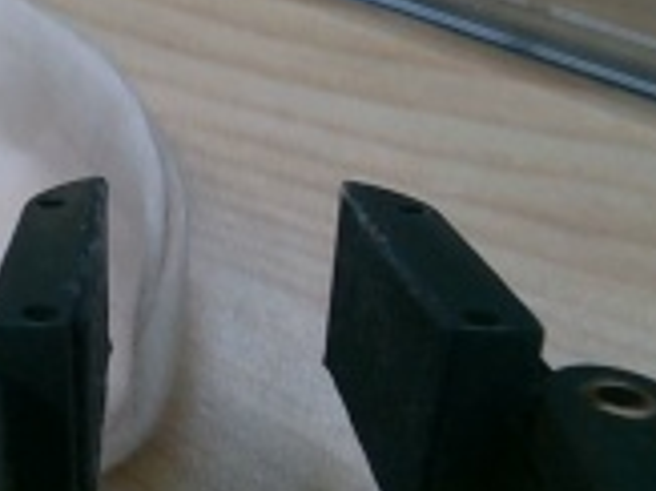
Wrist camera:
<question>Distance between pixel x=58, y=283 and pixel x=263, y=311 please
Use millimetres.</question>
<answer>Approximately 67 millimetres.</answer>
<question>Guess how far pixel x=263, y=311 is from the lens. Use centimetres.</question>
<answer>Approximately 13.5 centimetres.</answer>
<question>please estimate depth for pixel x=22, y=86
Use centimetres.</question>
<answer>Approximately 12.7 centimetres.</answer>
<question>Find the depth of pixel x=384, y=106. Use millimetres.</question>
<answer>Approximately 160 millimetres.</answer>
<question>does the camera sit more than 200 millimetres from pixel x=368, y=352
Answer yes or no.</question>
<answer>No.</answer>
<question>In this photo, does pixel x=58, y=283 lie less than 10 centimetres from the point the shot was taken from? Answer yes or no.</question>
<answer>Yes.</answer>
